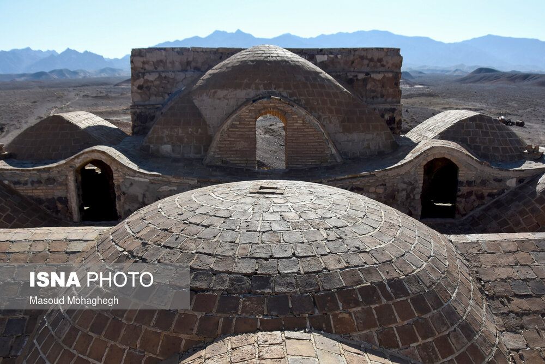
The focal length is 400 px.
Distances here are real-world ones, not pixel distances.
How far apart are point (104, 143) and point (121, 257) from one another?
8.69 meters

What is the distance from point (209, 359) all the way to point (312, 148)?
8.43 meters

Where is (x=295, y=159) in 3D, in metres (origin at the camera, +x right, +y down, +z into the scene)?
(0.65, -0.63, 11.27)

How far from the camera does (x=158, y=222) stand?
4.70 m

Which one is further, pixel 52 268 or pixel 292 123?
pixel 292 123

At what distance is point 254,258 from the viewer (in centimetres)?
395

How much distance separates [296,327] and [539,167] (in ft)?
32.6

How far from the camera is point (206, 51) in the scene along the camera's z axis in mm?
14398

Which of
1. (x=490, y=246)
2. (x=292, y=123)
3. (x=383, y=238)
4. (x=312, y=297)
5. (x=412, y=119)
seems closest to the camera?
(x=312, y=297)

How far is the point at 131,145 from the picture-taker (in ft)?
40.5

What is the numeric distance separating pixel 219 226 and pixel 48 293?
6.87ft

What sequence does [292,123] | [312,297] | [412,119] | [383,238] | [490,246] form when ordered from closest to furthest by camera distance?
[312,297], [383,238], [490,246], [292,123], [412,119]

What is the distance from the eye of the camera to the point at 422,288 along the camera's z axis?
13.3 ft

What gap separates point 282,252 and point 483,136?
31.6ft

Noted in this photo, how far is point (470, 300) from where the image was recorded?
4383 mm

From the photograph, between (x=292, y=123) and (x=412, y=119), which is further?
(x=412, y=119)

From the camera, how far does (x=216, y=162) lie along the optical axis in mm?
11086

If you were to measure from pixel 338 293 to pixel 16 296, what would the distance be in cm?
362

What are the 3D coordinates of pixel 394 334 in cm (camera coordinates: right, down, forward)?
(113, 140, 369)

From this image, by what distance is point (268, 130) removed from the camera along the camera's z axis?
21172 mm

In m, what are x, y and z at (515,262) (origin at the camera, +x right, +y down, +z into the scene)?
(3.09, 1.03, 5.10)

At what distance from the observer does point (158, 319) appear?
3.69m

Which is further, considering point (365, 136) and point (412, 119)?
point (412, 119)
